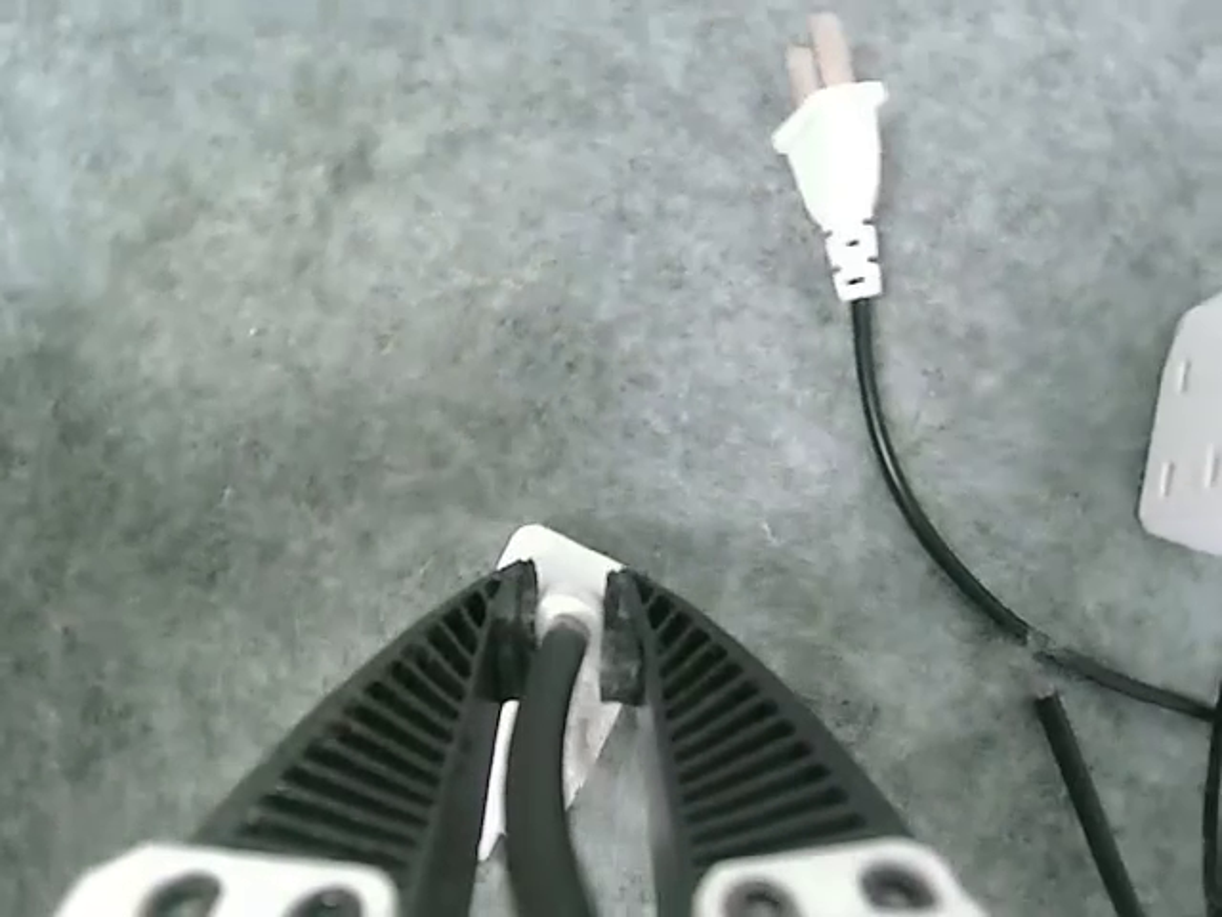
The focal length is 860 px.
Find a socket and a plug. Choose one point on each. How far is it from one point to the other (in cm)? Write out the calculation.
Socket: pixel (1188, 430), depth ≈ 15.7 cm
Plug: pixel (835, 169), depth ≈ 16.6 cm
Gap across the image ≈ 7.9 cm
Depth gap = 16.6 - 15.7 = 0.9 cm
Total distance = √(gap across the image² + depth gap²) = √(7.9² + 0.9²) = 8.0 cm
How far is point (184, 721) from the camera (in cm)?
16.5
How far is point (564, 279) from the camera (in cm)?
17.4
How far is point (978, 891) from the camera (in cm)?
16.3
